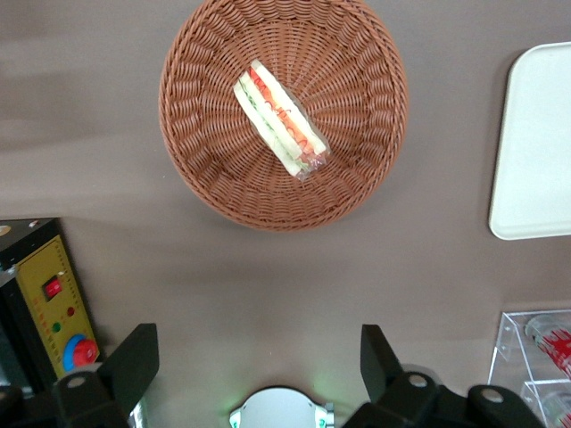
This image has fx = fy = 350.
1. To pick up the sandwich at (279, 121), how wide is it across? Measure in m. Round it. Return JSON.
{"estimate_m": 0.05}
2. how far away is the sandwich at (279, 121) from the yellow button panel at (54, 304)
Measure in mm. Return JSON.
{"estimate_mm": 414}
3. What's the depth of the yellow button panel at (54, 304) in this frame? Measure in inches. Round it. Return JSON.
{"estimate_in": 19}
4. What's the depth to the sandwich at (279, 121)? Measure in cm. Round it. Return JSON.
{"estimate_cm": 37}
